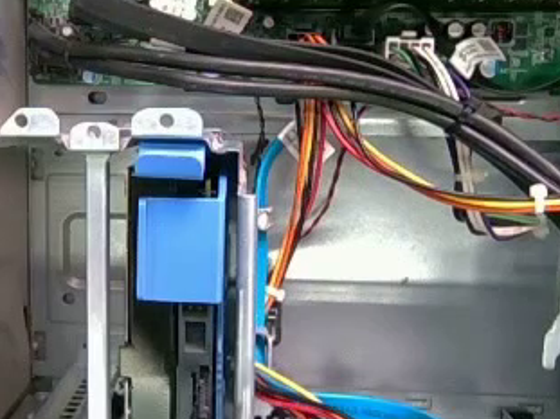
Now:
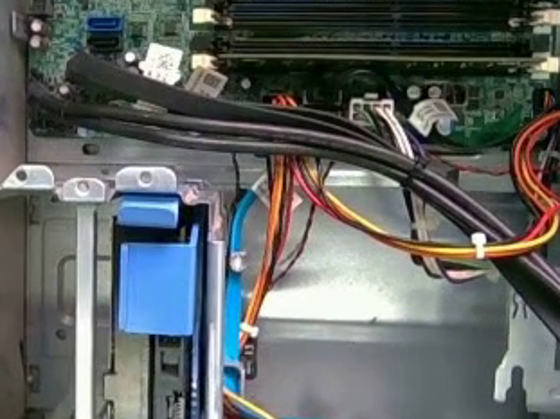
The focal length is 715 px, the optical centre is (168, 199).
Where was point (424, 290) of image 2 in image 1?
[459, 248]
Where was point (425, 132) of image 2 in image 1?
[468, 74]
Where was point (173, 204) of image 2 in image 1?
[199, 151]
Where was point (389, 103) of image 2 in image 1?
[429, 42]
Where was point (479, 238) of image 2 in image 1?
[540, 190]
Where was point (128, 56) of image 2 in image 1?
out of view
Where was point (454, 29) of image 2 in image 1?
out of view
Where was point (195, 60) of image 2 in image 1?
out of view
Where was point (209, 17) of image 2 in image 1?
out of view
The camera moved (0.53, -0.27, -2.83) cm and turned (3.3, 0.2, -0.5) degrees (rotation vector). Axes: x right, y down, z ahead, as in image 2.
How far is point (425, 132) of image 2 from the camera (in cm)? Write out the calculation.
In image 1: (468, 74)
Lens distortion: small
Corrected for the turn = (468, 74) rotated by (-3.3, -0.2, 0.5) degrees = (464, 119)
Shift in x = 464 - 425 = 39 px
Pixels from centre = 464 - 168 = 296 px
Depth = (focal length × move right - pixels from centre × move ahead) / shift = (715 × 0.53 - 296 × (-2.83)) / 39 = (378.95 - (-837.68)) / 39 = 1216.63 / 39 = 31.2 cm
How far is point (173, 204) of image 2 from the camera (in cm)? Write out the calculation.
In image 1: (199, 151)
Lens distortion: small
Corrected for the turn = (199, 151) rotated by (-3.3, -0.2, 0.5) degrees = (197, 193)
Shift in x = 197 - 173 = 24 px
Pixels from centre = 197 - 168 = 29 px
Depth = (focal length × move right - pixels from centre × move ahead) / shift = (715 × 0.53 - 29 × (-2.83)) / 24 = (378.95 - (-82.07)) / 24 = 461.02 / 24 = 19.2 cm
